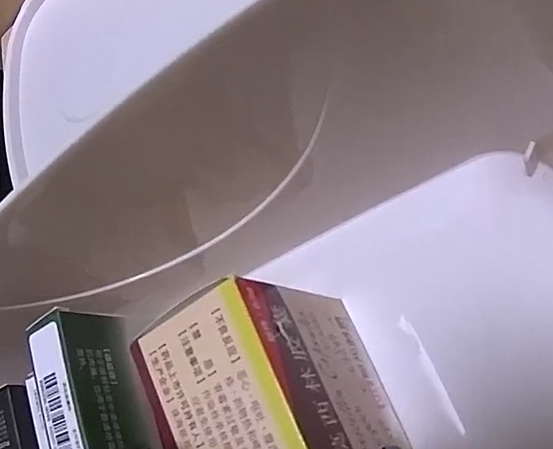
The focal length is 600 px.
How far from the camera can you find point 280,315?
0.174 meters

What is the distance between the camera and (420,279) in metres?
0.214

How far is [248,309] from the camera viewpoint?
162 millimetres

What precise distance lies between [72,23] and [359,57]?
11.32 inches

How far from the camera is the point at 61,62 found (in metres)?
0.378

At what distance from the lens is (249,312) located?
0.530 ft

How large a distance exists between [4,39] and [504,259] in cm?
41.3

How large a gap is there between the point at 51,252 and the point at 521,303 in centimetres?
16.5

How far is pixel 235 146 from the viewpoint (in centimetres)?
18.9

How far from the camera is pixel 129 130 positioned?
169 mm

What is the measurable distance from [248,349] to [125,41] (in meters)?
0.252

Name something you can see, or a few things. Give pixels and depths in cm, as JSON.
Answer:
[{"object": "yellow-edged box", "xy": [272, 442], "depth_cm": 14.8}]

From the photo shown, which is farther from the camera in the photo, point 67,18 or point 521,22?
point 67,18

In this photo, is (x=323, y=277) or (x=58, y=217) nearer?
(x=58, y=217)

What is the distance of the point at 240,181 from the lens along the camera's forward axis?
0.669ft

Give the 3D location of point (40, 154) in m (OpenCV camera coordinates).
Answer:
(-0.151, -0.049, 0.366)

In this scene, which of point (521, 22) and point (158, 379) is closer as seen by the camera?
point (521, 22)

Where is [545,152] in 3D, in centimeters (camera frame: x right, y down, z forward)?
(9.2, -2.7, 19.3)
